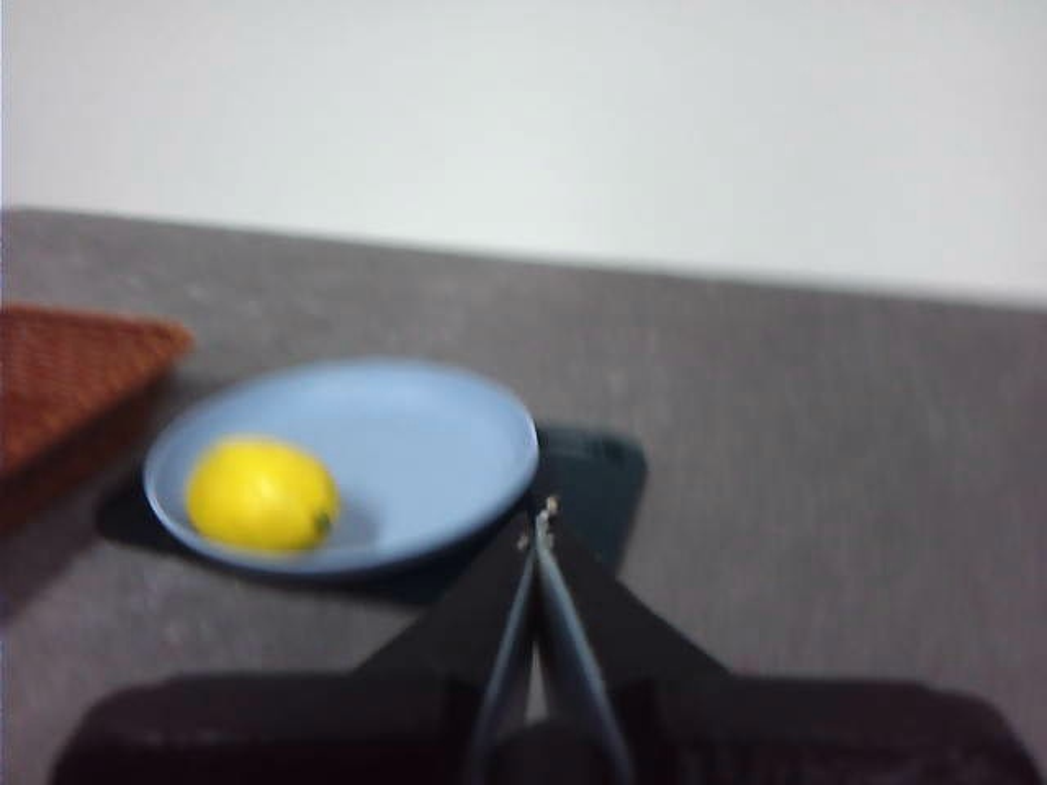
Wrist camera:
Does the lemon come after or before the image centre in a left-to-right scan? Before
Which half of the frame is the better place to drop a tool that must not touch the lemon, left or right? Right
